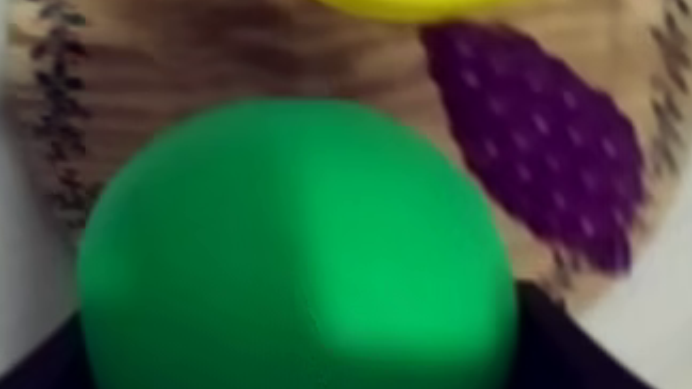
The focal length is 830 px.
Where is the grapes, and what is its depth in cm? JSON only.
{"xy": [547, 133], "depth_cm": 31.0}
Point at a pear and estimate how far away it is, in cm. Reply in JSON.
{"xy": [289, 276], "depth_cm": 9.5}
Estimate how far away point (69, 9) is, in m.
0.303
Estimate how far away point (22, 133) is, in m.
0.300
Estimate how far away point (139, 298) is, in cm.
9.8
